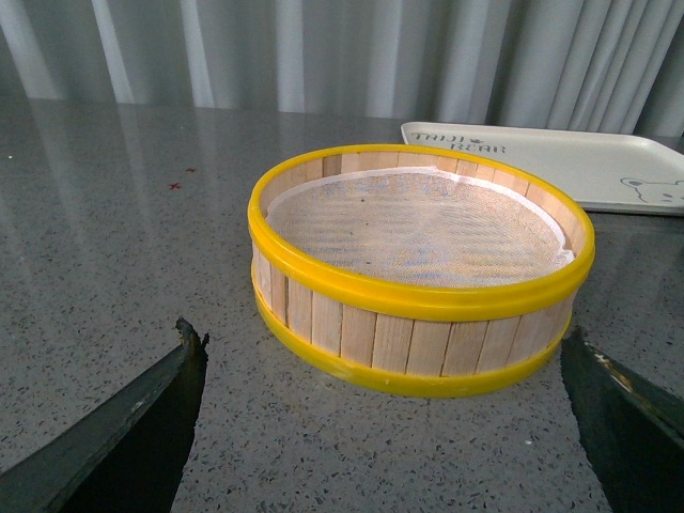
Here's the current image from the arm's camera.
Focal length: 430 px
| the point at (165, 453) z distance from camera | 80 millimeters. |
| depth separation the point at (315, 369) to the steamer basket at (417, 267) | 40 millimeters. |
| camera range to the point at (401, 49) | 672 millimeters. |
| the point at (103, 191) z-depth | 425 millimeters. |
| distance the steamer basket at (417, 267) to the point at (315, 369) | 94 millimeters. |
